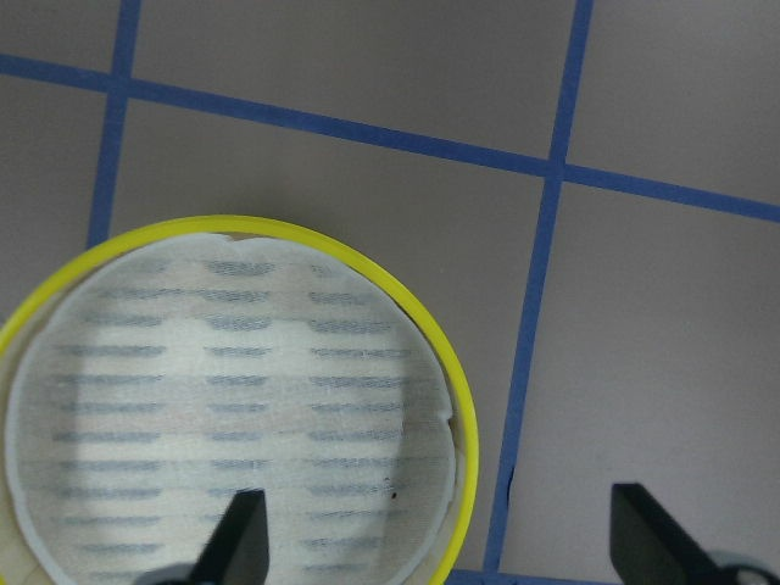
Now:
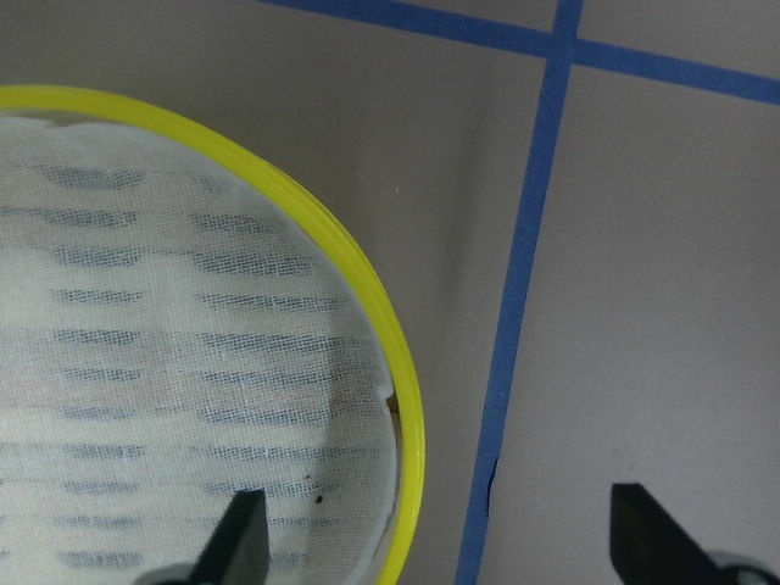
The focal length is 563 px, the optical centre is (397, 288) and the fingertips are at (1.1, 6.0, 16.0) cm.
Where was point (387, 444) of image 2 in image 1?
[446, 452]
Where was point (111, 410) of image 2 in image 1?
[247, 433]
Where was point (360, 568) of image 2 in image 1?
[425, 545]
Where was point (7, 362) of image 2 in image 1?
[173, 401]
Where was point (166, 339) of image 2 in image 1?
[288, 381]
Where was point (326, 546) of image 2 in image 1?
[398, 530]
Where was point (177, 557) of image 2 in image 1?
[290, 542]
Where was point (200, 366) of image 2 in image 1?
[311, 400]
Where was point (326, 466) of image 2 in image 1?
[399, 470]
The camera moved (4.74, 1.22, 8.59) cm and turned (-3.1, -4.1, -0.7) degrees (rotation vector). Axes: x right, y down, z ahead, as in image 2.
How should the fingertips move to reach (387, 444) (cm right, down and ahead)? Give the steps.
Same point in image 1: (446, 452)
Lens distortion: small
With the camera's turn undone = (446, 452) rotated by (3.1, 4.1, 0.7) degrees = (484, 422)
Shift in x = 484 - 387 = 97 px
Pixels from centre = 484 - 397 = 87 px
Depth = (focal length * move right - pixels from centre * move ahead) / shift = (563 * 4.74 - 87 * 8.59) / 97 = (2668.62 - 747.33) / 97 = 1921.29 / 97 = 19.8 cm
Right of the camera = (x - centre x) * depth / focal length = (387 - 397) * 19.8 / 563 = -0.4 cm
Down from the camera = (y - centre y) * depth / focal length = (444 - 288) * 19.8 / 563 = 5.5 cm
From the fingertips = (right, down, depth) - fingertips = (-0.4, 5.5, 19.8) - (1.1, 6.0, 16.0) = (-1.5, -0.5, 3.8) cm
Is that point where the fingertips would close? no
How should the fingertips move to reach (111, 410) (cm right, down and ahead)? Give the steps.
Same point in image 1: (247, 433)
Lens distortion: small
With the camera's turn undone = (247, 433) rotated by (3.1, 4.1, 0.7) degrees = (289, 397)
Shift in x = 289 - 111 = 178 px
Pixels from centre = 289 - 397 = -108 px
Depth = (focal length * move right - pixels from centre * move ahead) / shift = (563 * 4.74 - (-108) * 8.59) / 178 = (2668.62 - (-927.72)) / 178 = 3596.34 / 178 = 20.2 cm
Right of the camera = (x - centre x) * depth / focal length = (111 - 397) * 20.2 / 563 = -10.3 cm
Down from the camera = (y - centre y) * depth / focal length = (410 - 288) * 20.2 / 563 = 4.4 cm
From the fingertips = (right, down, depth) - fingertips = (-10.3, 4.4, 20.2) - (1.1, 6.0, 16.0) = (-11.4, -1.6, 4.2) cm
Is that point where the fingertips would close? no
